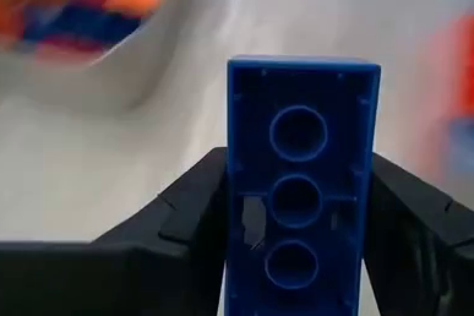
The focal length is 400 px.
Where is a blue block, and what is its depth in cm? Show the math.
Position in the image: (303, 99)
Edge pixels: (229, 187), (366, 188)
Size in the image = √((366 - 229)² + (188 - 187)²) = 137 px
Actual size ≈ 2.9 cm
Depth = focal length · actual size / size in the image = 400 · 2.9 / 137 = 8.5 cm
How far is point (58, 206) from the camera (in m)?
0.255
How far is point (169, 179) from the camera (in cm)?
26.2
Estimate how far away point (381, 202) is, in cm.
7.7
